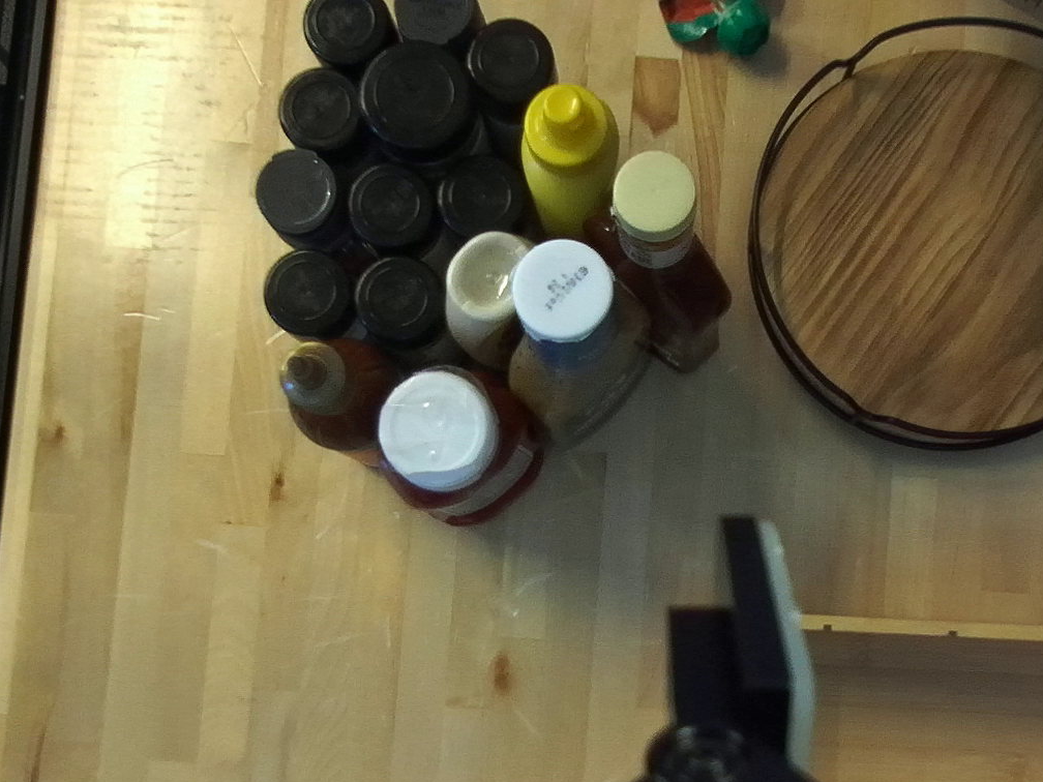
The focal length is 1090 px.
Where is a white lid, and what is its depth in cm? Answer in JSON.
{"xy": [436, 420], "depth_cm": 49.3}
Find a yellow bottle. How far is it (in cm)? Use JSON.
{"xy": [567, 122], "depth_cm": 50.0}
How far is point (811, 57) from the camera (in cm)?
65.8
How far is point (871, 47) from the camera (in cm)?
63.4
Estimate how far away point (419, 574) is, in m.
0.641
